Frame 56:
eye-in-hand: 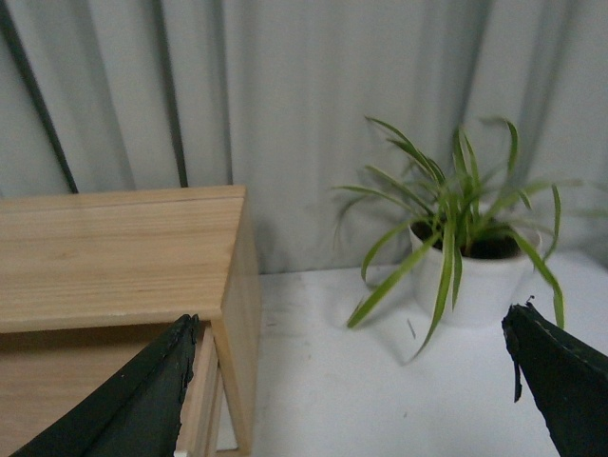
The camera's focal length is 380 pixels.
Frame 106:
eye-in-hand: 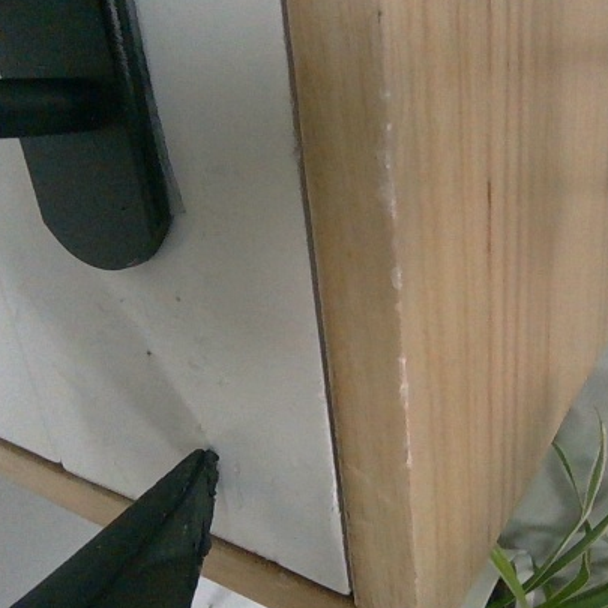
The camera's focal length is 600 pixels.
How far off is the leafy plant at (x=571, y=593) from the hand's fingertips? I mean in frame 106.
The fingertips are 406 mm from the leafy plant at (x=571, y=593).
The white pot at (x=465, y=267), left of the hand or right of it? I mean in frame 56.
The white pot at (x=465, y=267)? right.
